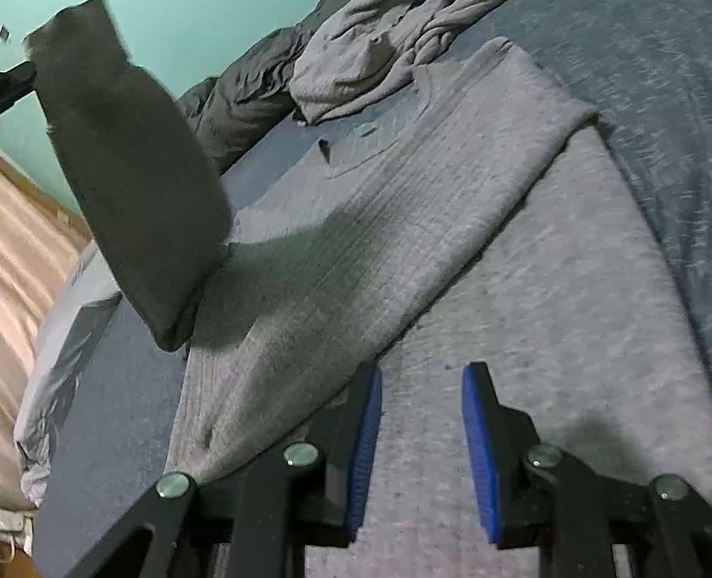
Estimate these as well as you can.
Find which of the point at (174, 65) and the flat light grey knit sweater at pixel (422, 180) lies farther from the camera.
The point at (174, 65).
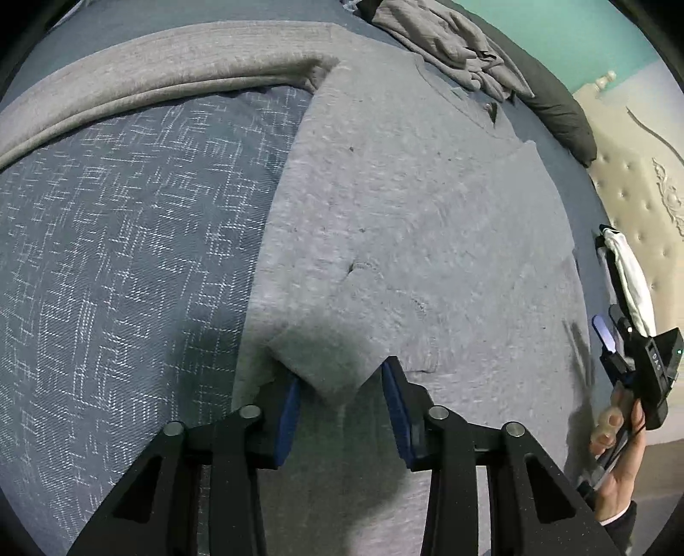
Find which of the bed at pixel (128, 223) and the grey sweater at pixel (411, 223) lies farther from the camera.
The grey sweater.
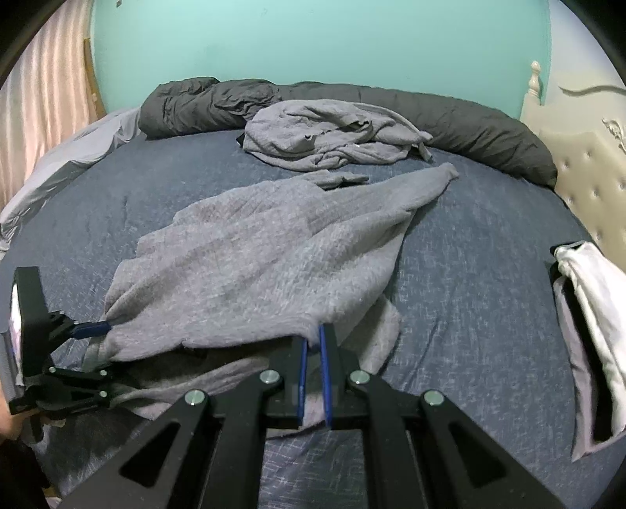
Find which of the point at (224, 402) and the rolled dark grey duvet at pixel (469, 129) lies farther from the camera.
The rolled dark grey duvet at pixel (469, 129).
